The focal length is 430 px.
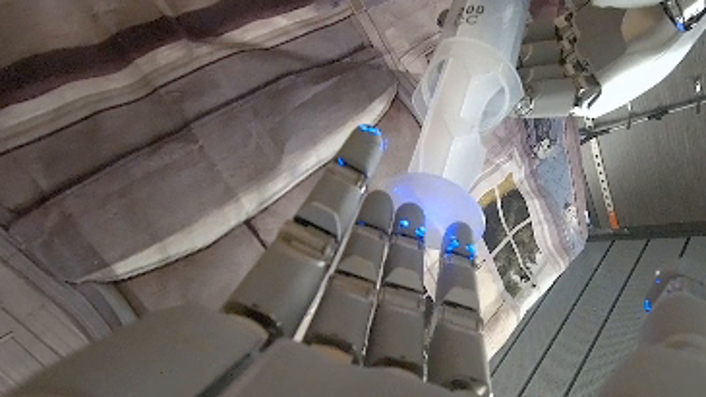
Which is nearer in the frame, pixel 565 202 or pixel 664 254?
pixel 565 202

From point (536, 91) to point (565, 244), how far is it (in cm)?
97.1

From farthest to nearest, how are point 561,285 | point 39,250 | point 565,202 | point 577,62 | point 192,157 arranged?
point 561,285 → point 565,202 → point 192,157 → point 39,250 → point 577,62

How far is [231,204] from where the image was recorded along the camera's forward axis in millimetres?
578

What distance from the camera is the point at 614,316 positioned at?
68.20 inches

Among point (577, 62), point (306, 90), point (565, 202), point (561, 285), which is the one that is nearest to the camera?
point (577, 62)

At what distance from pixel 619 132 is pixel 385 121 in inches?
72.61

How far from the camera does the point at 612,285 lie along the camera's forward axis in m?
1.910

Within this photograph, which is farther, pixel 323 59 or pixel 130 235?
pixel 323 59

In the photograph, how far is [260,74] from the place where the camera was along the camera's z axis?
65.4 cm

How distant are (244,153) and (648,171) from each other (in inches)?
85.00

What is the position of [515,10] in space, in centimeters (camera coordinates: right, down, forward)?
(8.8, -9.2, 23.3)

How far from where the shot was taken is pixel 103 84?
22.00 inches

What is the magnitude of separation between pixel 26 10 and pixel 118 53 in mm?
81

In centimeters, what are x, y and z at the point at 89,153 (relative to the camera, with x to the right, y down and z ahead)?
(-26.6, -3.7, 52.9)

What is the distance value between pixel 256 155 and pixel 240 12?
0.192m

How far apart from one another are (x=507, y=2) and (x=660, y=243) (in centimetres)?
233.8

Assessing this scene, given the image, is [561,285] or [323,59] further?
[561,285]

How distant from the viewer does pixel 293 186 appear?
0.630m

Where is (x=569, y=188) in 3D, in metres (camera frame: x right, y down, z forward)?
(0.597, -0.028, 1.115)

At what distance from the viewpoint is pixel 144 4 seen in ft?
2.011

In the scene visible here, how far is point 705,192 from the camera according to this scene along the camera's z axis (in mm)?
1826

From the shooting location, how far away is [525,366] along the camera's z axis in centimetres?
178.5
